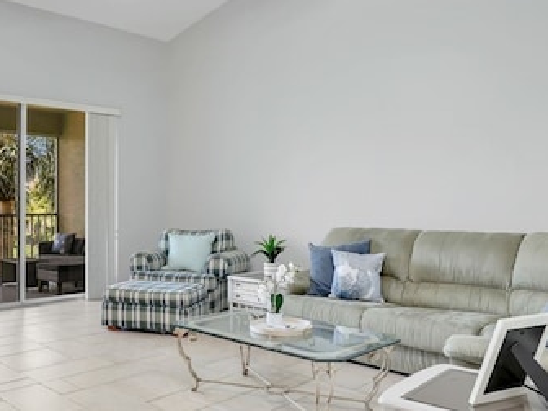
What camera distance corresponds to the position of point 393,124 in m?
5.35

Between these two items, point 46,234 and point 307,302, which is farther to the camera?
point 46,234

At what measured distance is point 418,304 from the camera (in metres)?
4.54

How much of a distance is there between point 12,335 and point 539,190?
4.65m

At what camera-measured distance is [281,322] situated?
356 cm

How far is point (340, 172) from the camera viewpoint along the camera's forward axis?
5696 mm

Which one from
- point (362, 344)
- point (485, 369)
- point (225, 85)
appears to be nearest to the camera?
point (485, 369)

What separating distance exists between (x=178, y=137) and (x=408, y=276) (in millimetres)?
3784

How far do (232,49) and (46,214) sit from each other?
3.04 m

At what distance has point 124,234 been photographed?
23.1ft

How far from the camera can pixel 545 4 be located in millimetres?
4578

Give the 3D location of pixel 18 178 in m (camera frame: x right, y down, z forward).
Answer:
(-2.89, -0.30, 6.29)

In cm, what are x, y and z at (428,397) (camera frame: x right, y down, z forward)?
(56, 70, 212)

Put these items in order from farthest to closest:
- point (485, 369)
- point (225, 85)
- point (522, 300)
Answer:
1. point (225, 85)
2. point (522, 300)
3. point (485, 369)

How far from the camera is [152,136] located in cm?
735

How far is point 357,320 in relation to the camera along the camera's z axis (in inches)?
165

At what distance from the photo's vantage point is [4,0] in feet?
19.2

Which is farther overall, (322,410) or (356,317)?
(356,317)

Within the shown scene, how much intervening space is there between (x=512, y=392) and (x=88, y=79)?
593 centimetres

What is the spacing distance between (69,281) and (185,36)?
340 centimetres

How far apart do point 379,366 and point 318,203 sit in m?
2.10

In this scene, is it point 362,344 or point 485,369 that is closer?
point 485,369

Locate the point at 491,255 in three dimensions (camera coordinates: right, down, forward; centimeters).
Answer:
(162, 37, 436)
